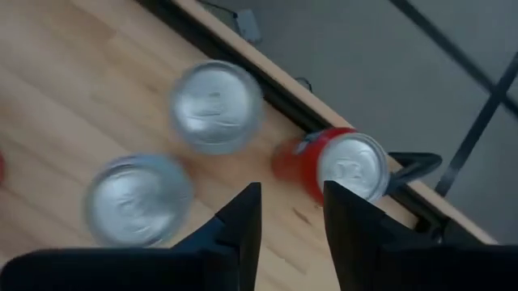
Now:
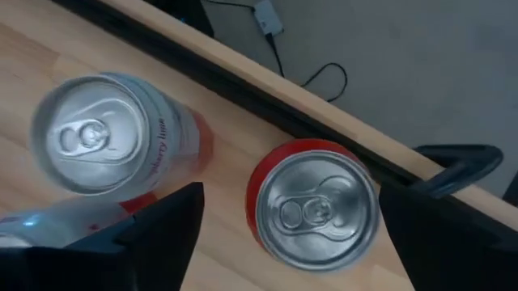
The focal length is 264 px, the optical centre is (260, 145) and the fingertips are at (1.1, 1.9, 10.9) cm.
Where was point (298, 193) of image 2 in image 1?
[341, 159]
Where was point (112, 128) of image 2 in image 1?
[229, 101]
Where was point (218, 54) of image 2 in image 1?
[257, 60]
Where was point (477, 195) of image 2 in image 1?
[420, 187]
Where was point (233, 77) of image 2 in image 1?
[271, 81]
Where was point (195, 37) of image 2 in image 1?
[239, 42]
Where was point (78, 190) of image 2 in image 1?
[197, 140]
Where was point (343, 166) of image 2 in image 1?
[368, 144]
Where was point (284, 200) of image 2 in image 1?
[333, 161]
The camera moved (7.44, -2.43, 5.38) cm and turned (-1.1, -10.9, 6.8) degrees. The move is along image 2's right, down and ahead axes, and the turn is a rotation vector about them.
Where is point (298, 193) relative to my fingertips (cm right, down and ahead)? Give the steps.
Same point in image 1: (341, 159)
Lens distortion: small
Corrected for the turn = (341, 159) rotated by (1.1, 10.9, -6.8) degrees = (401, 141)
Parallax in x = 401 − 298 = 103 px
Pixels from centre = 401 − 260 = 141 px
Depth = (focal length × move right − pixels from centre × move ahead) / parallax = (264 × 7.44 − 141 × 5.38) / 103 = (1964.16 − 758.58) / 103 = 1205.58 / 103 = 11.7 cm
Right of the camera = (x − centre x) × depth / focal length = (298 − 260) × 11.7 / 264 = 1.7 cm
Down from the camera = (y − centre y) × depth / focal length = (193 − 145) × 11.7 / 264 = 2.1 cm
Offset = (right, down, depth) − fingertips = (1.7, 2.1, 11.7) − (1.1, 1.9, 10.9) = (0.6, 0.2, 0.8) cm
Is that point where the fingertips would close? maybe
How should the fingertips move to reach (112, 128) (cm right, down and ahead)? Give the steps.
Same point in image 1: (229, 101)
Lens distortion: small
Corrected for the turn = (229, 101) rotated by (1.1, 10.9, -6.8) degrees = (274, 97)
Parallax in x = 274 − 112 = 162 px
Pixels from centre = 274 − 260 = 14 px
Depth = (focal length × move right − pixels from centre × move ahead) / parallax = (264 × 7.44 − 14 × 5.38) / 162 = (1964.16 − 75.32) / 162 = 1888.84 / 162 = 11.7 cm
Right of the camera = (x − centre x) × depth / focal length = (112 − 260) × 11.7 / 264 = -6.6 cm
Down from the camera = (y − centre y) × depth / focal length = (128 − 145) × 11.7 / 264 = -0.8 cm
Offset = (right, down, depth) − fingertips = (-6.6, -0.8, 11.7) − (1.1, 1.9, 10.9) = (-7.7, -2.7, 0.8) cm
Is that point where the fingertips would close? no
